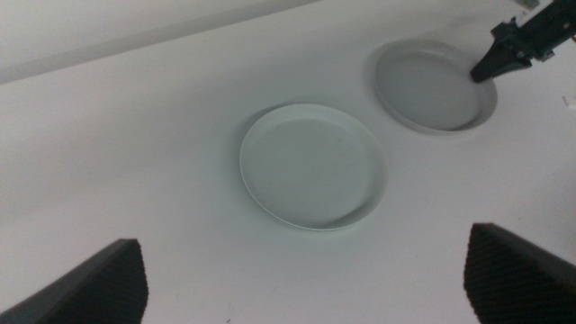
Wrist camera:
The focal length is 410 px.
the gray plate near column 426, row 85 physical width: 19 centimeters.
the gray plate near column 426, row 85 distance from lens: 63 centimeters.
